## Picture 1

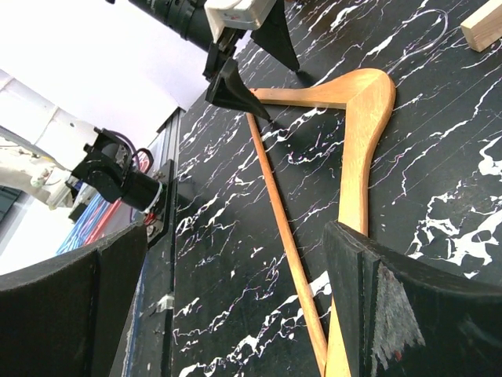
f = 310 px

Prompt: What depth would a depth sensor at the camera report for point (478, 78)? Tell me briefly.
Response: Roughly 9 in from the viewpoint.

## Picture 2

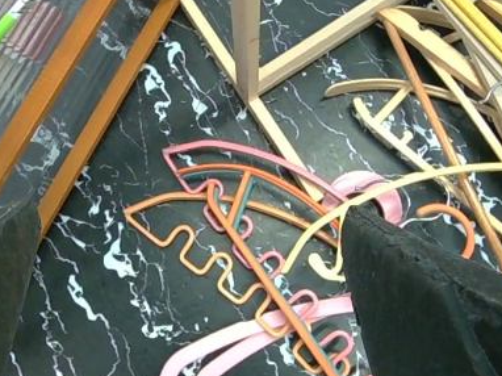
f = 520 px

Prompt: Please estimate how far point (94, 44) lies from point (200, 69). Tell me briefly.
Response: That's roughly 5 in.

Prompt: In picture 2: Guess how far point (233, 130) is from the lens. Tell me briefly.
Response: Roughly 22 in.

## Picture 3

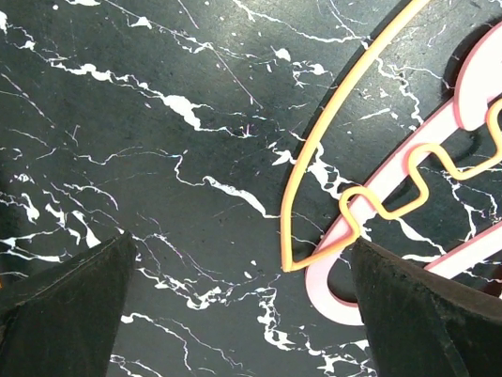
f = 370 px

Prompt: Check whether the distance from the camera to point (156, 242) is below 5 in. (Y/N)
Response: N

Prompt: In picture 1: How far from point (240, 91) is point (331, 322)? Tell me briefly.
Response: That's roughly 10 in.

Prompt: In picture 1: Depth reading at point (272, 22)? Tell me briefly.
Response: About 14 in.

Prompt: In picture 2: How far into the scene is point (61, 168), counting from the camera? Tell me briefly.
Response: I'd estimate 21 in.

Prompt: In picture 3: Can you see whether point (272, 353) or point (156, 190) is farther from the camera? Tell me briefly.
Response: It's point (272, 353).

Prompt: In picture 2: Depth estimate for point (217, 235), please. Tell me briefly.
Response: Looks like 21 in.

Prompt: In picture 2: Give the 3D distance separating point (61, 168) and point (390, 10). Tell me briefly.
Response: Best guess: 15 in.

